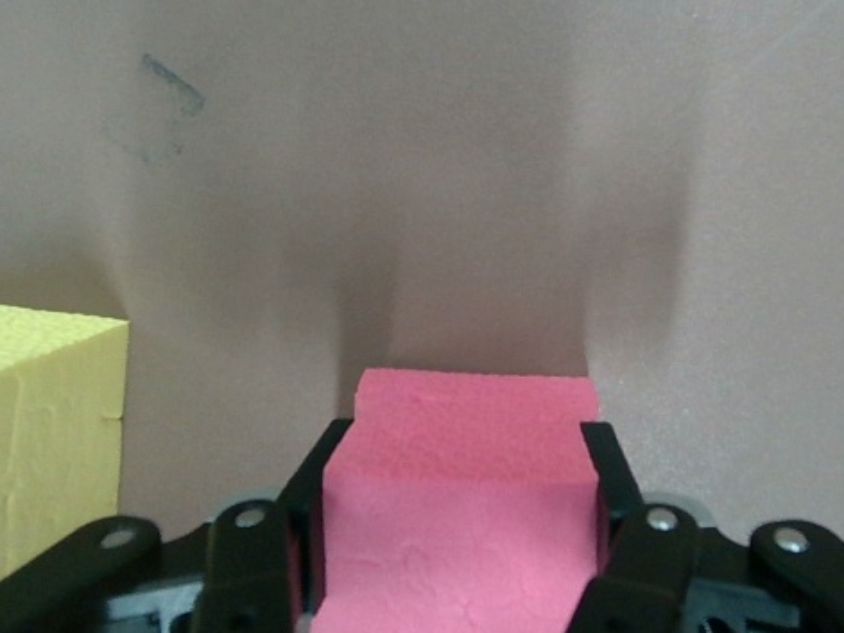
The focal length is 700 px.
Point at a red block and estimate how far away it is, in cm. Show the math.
Pixel: (465, 537)
Edge pixels: (323, 505), (599, 505)
Apparent size = 599 − 323 = 276 px
Actual size ≈ 4.9 cm
Depth = focal length × actual size ÷ apparent size = 700 × 4.9 ÷ 276 = 12.4 cm
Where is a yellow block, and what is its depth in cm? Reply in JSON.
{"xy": [25, 447], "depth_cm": 15.2}
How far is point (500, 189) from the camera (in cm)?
17.9
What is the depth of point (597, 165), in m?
0.18
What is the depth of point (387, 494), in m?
0.12
